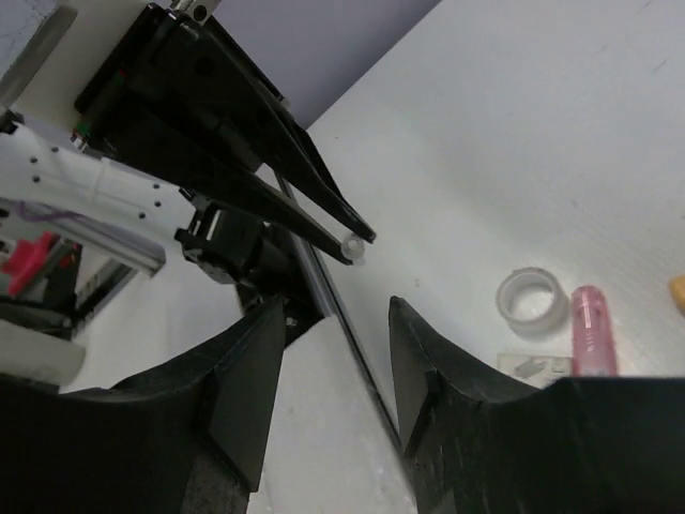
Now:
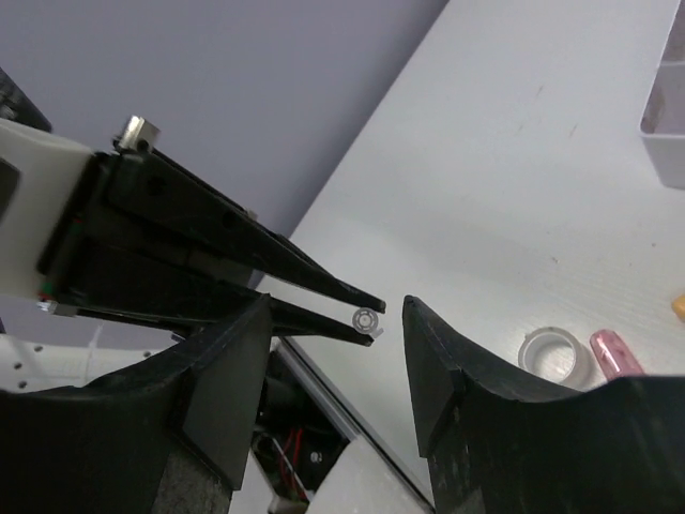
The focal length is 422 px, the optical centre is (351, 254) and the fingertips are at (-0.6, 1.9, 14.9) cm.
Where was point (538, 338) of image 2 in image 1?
[525, 276]
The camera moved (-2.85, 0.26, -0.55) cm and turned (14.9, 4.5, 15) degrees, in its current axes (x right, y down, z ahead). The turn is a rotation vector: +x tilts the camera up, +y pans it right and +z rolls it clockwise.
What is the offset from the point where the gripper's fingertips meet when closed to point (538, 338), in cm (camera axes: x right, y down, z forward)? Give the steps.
In image 1: (525, 276)
Lens distortion: small
With the camera's turn undone = (525, 276) rotated by (-14.9, -4.5, -15) degrees = (507, 344)
Disparity in x = 507 - 538 = -31 px
Pixels from centre = 507 - 351 = 156 px
Depth = (focal length * move right - pixels from centre * move ahead) / disparity = (422 * (-2.85) - 156 * (-0.55)) / (-31) = (-1202.7 - (-85.8)) / (-31) = -1116.9 / (-31) = 36.0 cm
Right of the camera: about 16.1 cm
Down from the camera: about 7.3 cm
Offset = (right, down, depth) - fingertips = (16.1, 7.3, 36.0) - (-0.6, 1.9, 14.9) = (16.7, 5.4, 21.1) cm
Between the fingers? no
